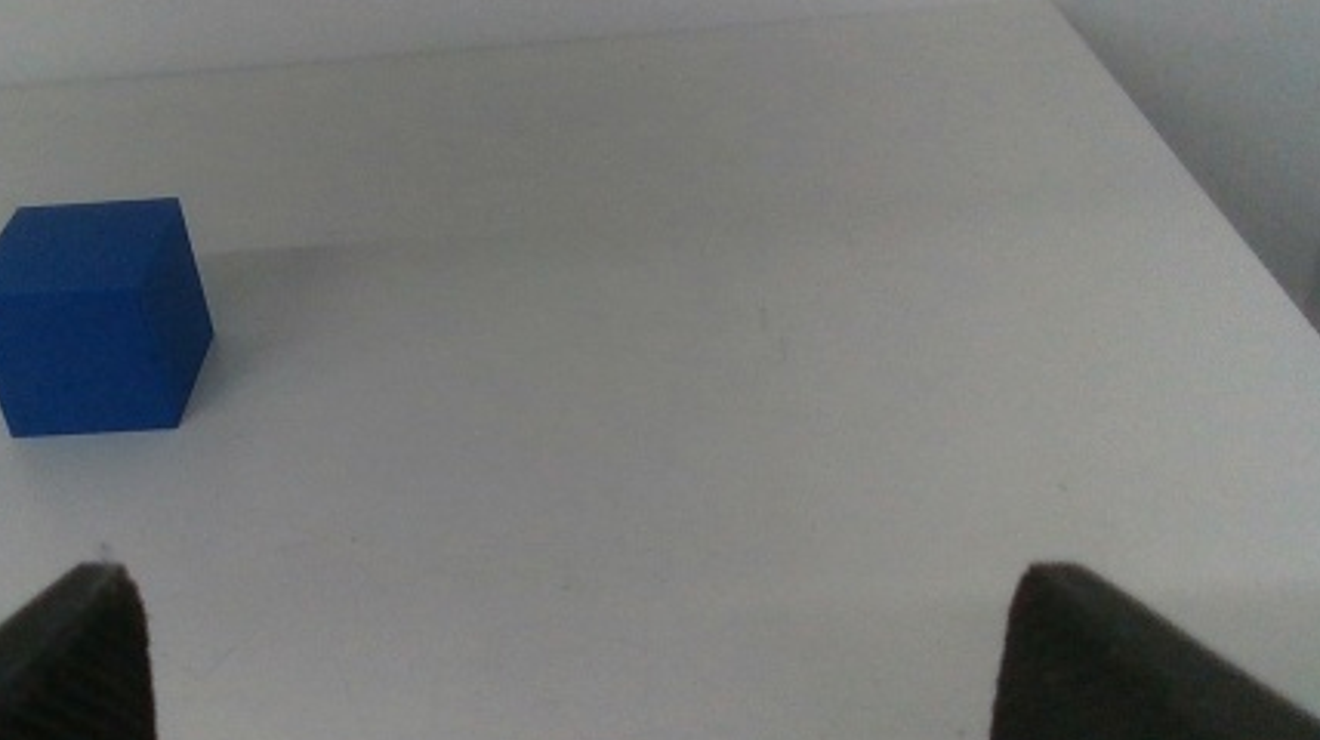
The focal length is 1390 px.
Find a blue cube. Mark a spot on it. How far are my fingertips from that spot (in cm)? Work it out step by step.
Where the fingertips would meet: pixel (578, 668), depth: about 11.9 cm
Blue cube: pixel (84, 294), depth: about 38.9 cm
Ahead = object depth - fingertip depth = 38.9 - 11.9 = 27.0 cm
Right of the fingertips: about -12.2 cm
Down from the fingertips: about -3.2 cm
Straight-line distance = sqrt(ahead^2 + right^2 + down^2) = sqrt(27.0^2 + (-12.2)^2 + (-3.2)^2) = 29.8 cm
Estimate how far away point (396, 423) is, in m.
0.409
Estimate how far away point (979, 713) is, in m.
0.298
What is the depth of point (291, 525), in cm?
37.4
